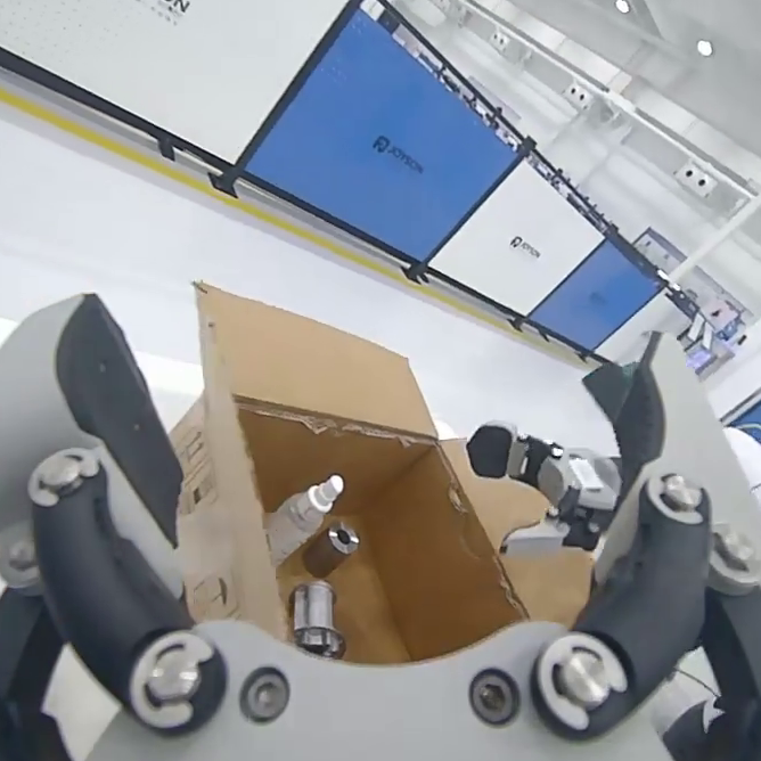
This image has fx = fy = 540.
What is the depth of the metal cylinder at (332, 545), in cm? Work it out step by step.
Real span ≈ 6.1 cm
Opposite edges: (306, 569), (351, 530)
Span in pixels = sqrt((351 - 306)^2 + (569 - 530)^2) = 60 px
Depth = focal length * real span / span in pixels = 540 * 6.1 / 60 = 54.9 cm
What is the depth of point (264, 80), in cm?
244.2
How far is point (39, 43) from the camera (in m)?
2.03
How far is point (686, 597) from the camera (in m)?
0.07
